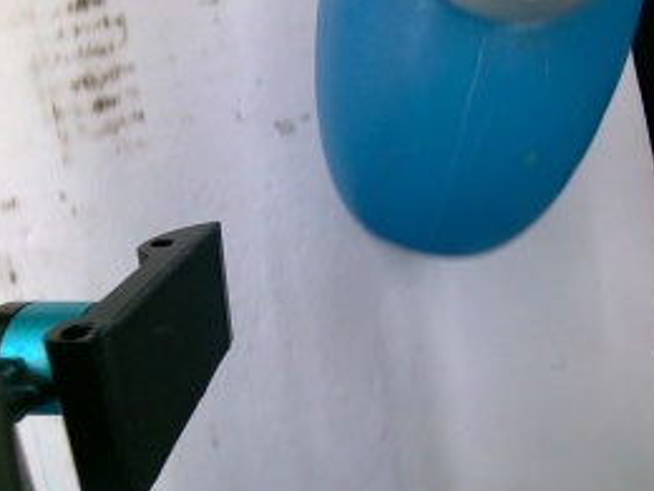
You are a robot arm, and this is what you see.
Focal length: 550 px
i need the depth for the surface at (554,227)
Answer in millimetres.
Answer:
239 mm
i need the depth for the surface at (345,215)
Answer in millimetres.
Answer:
248 mm
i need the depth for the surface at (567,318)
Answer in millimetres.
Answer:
239 mm
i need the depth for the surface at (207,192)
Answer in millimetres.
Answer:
253 mm
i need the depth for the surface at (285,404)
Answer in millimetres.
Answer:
251 mm
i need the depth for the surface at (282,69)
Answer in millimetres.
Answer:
249 mm
